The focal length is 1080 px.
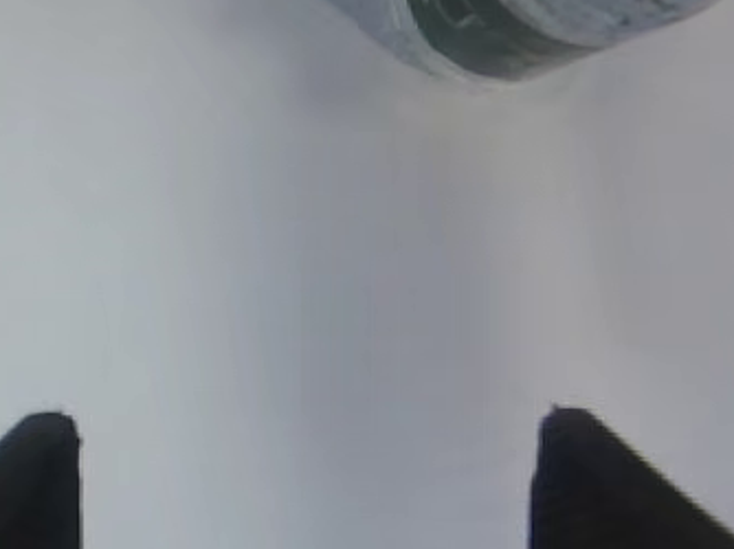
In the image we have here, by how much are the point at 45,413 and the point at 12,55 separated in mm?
97

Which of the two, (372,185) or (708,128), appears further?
(708,128)

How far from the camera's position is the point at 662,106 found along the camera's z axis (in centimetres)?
33.2

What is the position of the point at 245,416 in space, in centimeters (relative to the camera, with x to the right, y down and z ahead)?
(-3.4, 4.0, 30.4)

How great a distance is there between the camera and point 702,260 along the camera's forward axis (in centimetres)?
33.7

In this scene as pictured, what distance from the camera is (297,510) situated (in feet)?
1.01

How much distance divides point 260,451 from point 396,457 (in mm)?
40

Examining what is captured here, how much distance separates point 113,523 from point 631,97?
0.20 metres

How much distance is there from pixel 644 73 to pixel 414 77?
0.07m

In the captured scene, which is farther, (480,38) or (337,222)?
(337,222)

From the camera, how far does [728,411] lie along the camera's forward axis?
0.34 meters

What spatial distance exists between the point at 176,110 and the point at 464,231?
90mm

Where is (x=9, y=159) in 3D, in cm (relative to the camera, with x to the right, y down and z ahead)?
(-9.7, -3.1, 28.5)

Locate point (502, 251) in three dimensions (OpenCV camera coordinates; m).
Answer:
(0.039, -0.007, 0.321)

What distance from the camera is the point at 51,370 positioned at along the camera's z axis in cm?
29.1

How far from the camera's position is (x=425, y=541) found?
31.9 centimetres

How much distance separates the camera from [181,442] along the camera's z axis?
30.0 centimetres

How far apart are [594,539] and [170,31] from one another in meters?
0.23

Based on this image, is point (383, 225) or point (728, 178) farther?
point (728, 178)

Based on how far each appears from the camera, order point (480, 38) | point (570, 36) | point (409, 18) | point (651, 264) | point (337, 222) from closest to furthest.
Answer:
point (570, 36), point (480, 38), point (409, 18), point (337, 222), point (651, 264)

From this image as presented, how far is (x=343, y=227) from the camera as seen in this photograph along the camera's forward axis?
30.9 cm

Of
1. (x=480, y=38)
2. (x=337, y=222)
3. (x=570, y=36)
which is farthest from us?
(x=337, y=222)

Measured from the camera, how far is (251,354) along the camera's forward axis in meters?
0.30
